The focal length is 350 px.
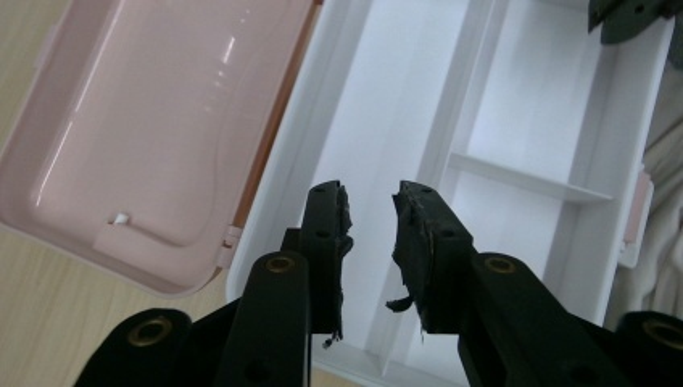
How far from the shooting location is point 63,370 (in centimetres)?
28.9

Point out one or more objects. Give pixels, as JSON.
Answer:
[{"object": "lid", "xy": [145, 137]}]

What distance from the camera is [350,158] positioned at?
0.194 metres

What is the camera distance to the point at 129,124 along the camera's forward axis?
0.258 m

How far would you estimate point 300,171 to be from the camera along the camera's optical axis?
19.2 cm

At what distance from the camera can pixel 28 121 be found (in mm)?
239

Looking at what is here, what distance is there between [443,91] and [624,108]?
3.36 inches

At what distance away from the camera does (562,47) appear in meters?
0.188

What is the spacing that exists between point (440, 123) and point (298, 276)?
14.7cm

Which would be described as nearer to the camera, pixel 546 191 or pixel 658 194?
pixel 546 191

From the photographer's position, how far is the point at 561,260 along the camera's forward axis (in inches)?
7.06

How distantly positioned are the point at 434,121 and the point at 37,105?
26.8 centimetres

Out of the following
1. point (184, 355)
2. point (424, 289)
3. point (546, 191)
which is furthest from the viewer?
point (546, 191)

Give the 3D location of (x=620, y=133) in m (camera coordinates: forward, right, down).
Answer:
(0.165, 0.133, -0.029)

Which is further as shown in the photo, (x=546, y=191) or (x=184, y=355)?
(x=546, y=191)

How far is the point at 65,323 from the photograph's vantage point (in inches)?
11.56

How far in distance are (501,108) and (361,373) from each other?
150 mm

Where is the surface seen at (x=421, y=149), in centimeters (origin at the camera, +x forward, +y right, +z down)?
(19.1, 4.4, -2.4)
